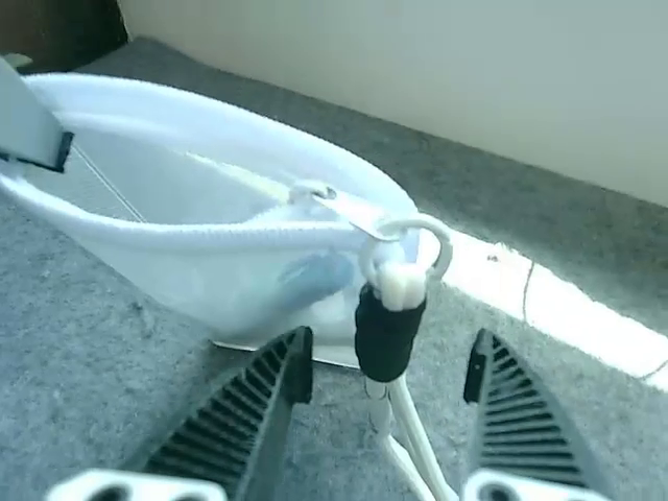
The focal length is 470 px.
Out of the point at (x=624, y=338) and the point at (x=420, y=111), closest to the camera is the point at (x=624, y=338).
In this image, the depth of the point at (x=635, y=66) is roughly 35.6 cm.
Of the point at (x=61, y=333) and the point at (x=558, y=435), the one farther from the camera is the point at (x=61, y=333).
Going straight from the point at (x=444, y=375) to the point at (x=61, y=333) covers 26.0 cm.
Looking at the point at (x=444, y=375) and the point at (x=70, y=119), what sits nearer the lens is the point at (x=70, y=119).
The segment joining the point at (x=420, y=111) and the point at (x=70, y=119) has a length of 39.2 cm.
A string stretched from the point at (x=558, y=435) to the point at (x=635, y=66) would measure 36.7 cm.
